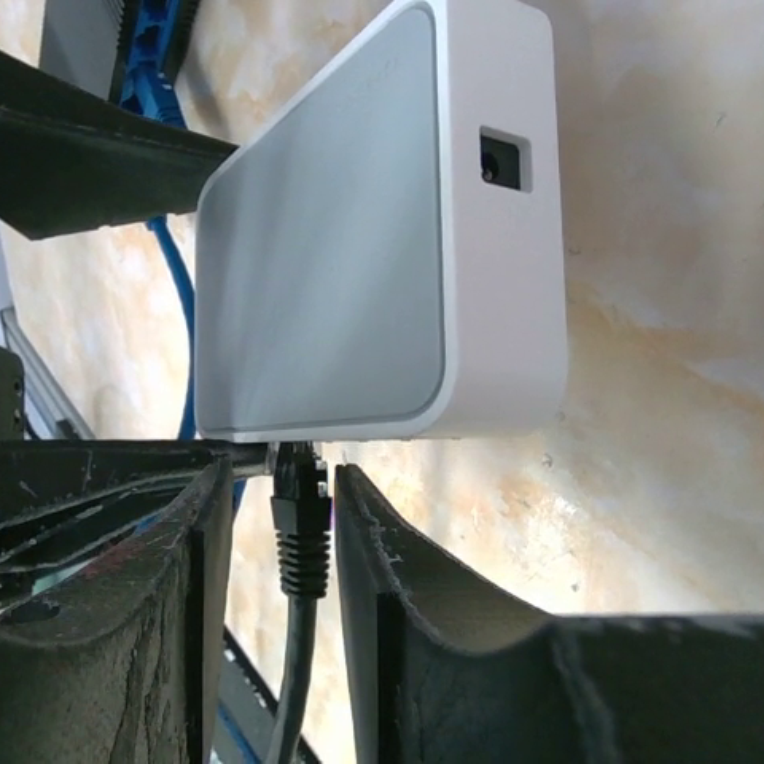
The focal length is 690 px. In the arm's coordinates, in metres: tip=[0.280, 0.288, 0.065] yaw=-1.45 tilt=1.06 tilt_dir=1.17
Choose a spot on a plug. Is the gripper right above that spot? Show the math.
Plug: pixel (298, 534)
Going straight down, the gripper lands at: (283, 481)
Offset right in the picture ≈ 0.008 m
Offset up in the picture ≈ -0.009 m
Picture right, in the arm's axes = (cos(yaw), sin(yaw)) = (cos(-1.45), sin(-1.45)) = (0.121, -0.993)
Picture up, in the arm's axes = (-sin(yaw), cos(yaw)) = (0.993, 0.121)
Move = offset right × picture right + offset up × picture up = 0.008 × (0.121, -0.993) + (-0.009) × (0.993, 0.121) = (-0.008, -0.009) m
Target = tip + move = (0.280, 0.288) + (-0.008, -0.009) = (0.272, 0.279) m
Distance to move = √((-0.008)² + (-0.009)²) = 0.012 m
Lined up (within 0.02 m)? 0.012 < 0.02, so yes
